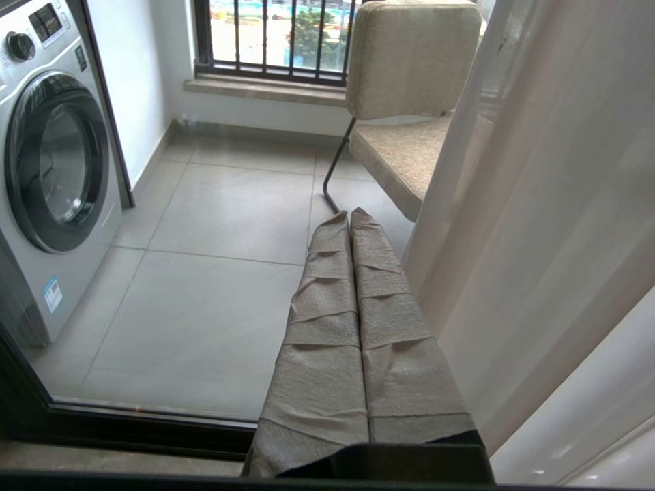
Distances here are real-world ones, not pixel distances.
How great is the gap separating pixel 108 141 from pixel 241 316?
2.304ft

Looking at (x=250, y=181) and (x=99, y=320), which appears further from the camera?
(x=250, y=181)

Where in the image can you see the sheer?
[555,204]

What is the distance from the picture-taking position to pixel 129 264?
1528 millimetres

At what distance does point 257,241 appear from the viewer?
5.507 feet

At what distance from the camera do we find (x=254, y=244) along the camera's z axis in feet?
5.481

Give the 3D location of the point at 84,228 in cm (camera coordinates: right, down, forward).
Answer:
(-72.2, -5.0, 129.1)

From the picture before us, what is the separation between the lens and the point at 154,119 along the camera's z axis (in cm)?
188.3

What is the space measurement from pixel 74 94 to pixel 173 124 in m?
0.978

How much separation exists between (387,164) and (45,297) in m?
1.075

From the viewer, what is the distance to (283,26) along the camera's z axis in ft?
6.387

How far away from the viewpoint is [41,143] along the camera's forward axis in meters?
1.063

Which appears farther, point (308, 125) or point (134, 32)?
point (308, 125)

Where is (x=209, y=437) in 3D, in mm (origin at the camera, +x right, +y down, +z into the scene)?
(-296, 486, 1101)

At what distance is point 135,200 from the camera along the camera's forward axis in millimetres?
1744

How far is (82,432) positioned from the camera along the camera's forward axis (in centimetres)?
108.2

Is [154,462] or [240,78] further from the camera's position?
[240,78]

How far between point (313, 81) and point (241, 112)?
14.62 inches
